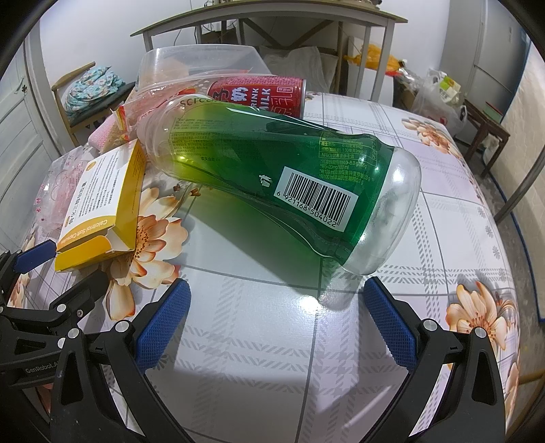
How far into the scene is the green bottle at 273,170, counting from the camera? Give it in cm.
about 10.3 centimetres
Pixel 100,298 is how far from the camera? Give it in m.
about 0.123 metres
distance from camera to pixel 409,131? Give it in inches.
about 9.1 inches
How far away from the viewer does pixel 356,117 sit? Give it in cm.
about 24.1 centimetres
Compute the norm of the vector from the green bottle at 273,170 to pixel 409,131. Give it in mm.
about 255 millimetres
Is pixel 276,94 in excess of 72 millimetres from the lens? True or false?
true
